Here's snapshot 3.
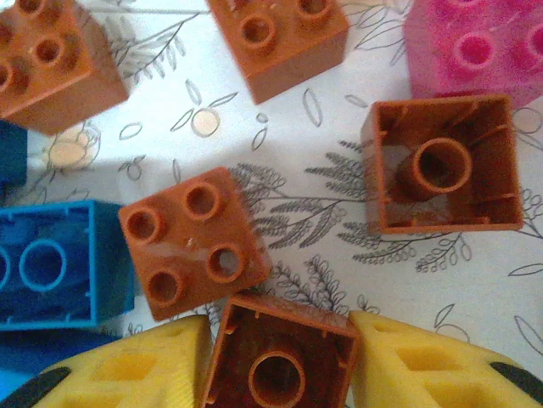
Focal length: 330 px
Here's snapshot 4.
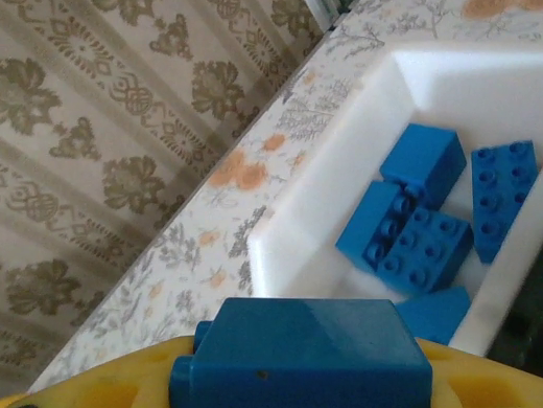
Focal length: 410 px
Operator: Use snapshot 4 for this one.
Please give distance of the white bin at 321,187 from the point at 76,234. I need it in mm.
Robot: That's roughly 314 mm.
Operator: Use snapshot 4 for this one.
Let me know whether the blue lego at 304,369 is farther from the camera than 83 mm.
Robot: No
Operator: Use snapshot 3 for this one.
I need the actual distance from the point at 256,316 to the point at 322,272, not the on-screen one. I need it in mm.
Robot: It's about 26 mm.
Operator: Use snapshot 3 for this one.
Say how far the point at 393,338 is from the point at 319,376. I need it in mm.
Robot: Straight line: 23 mm.
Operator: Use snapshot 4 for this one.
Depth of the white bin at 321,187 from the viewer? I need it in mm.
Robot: It's about 223 mm away.
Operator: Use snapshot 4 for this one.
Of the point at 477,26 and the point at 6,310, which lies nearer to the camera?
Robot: The point at 477,26.
